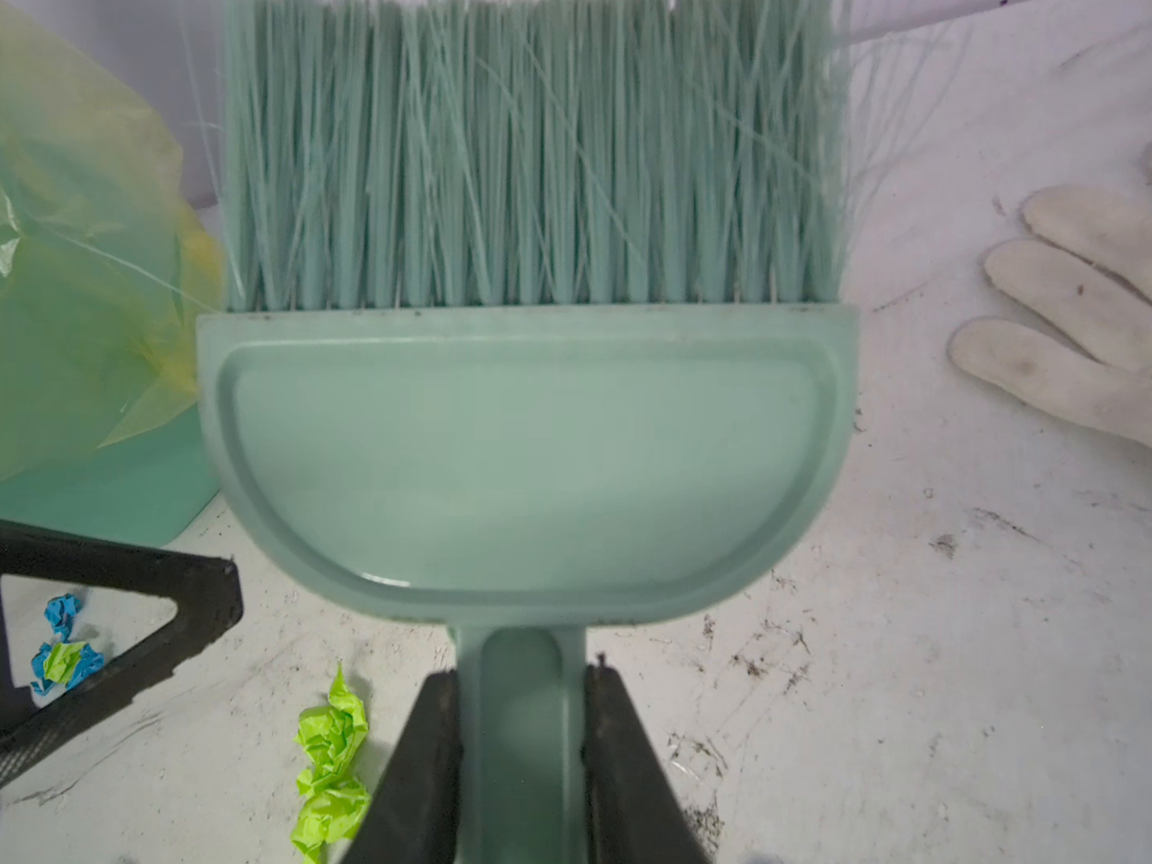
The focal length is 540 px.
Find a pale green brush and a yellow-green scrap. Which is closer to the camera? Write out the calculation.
Pale green brush: at (524, 440), depth: about 9.2 cm
Yellow-green scrap: at (329, 775), depth: about 24.8 cm
Compare the depths: 9.2 < 24.8
Closer to the camera: pale green brush
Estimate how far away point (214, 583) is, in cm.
13.8
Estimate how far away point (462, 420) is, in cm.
9.2
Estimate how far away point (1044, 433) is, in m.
0.212
